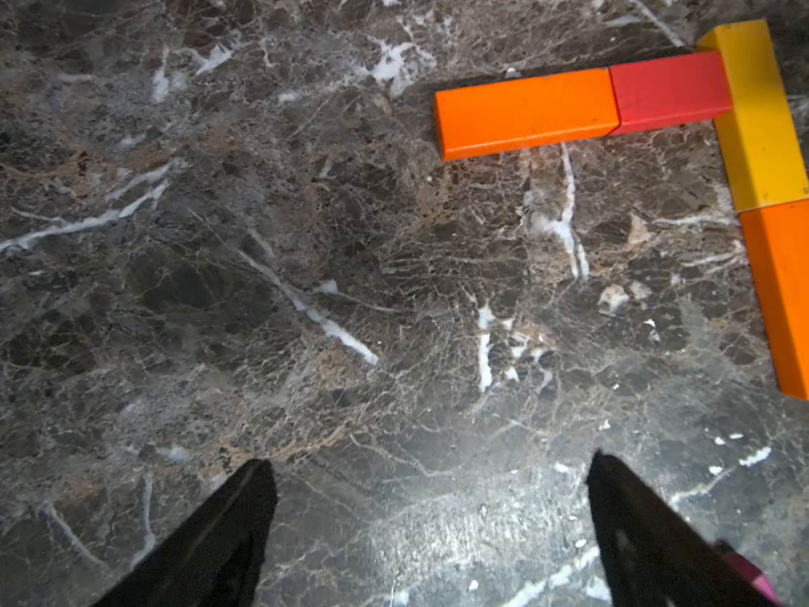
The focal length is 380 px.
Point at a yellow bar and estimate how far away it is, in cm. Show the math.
Position in the image: (756, 131)
Edge pixels: (729, 24), (774, 205)
Apparent span = √((774 − 729)² + (205 − 24)²) = 187 px
Real span ≈ 9.0 cm
Distance = focal length × real span ÷ apparent span = 380 × 9.0 ÷ 187 = 18.3 cm
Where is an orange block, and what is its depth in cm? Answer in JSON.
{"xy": [786, 250], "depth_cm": 19.1}
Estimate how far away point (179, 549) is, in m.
0.066
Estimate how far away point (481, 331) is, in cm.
19.1
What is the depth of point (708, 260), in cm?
20.3
